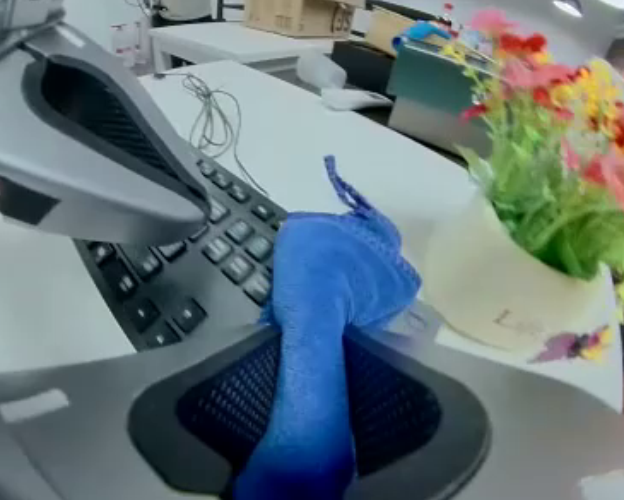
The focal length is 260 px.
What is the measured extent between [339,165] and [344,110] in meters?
0.158

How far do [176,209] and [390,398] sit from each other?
0.321 feet

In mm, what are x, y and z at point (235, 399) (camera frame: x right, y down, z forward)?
(-23, 47, 75)

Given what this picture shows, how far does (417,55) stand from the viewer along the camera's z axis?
0.256 metres

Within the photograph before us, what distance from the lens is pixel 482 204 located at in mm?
145

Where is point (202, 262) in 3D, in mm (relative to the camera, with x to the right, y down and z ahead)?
(-66, 9, 152)

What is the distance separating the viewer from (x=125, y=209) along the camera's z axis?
0.243 feet

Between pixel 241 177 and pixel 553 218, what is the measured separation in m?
0.241

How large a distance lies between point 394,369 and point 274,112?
1.157ft

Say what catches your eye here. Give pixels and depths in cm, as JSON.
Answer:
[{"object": "blue cloth", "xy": [339, 278], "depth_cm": 11.4}]

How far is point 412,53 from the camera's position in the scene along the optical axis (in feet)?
0.842

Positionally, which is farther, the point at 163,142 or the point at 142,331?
the point at 142,331

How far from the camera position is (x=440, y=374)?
67 millimetres

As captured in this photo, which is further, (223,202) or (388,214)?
(388,214)

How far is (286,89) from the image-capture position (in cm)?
38.9

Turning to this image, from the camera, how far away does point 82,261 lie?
143 mm

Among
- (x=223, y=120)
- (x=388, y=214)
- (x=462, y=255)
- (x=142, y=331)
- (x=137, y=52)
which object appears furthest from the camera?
(x=137, y=52)

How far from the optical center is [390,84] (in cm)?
29.8
